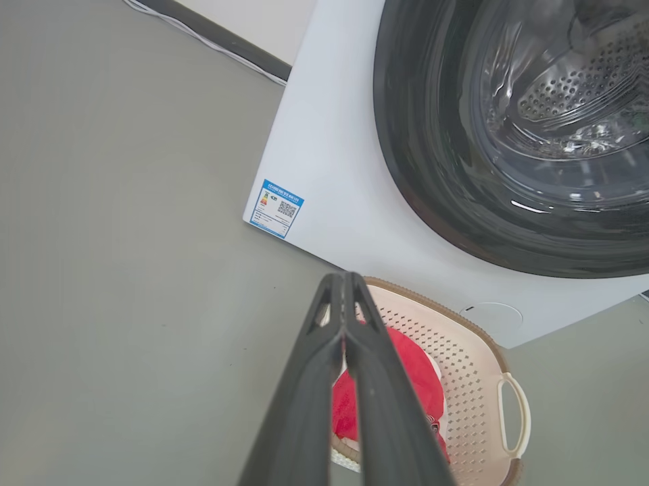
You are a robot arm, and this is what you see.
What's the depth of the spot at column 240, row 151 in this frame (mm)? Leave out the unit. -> 588
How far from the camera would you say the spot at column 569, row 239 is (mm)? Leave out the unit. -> 352
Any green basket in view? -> No
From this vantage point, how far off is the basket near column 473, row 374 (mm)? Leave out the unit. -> 410
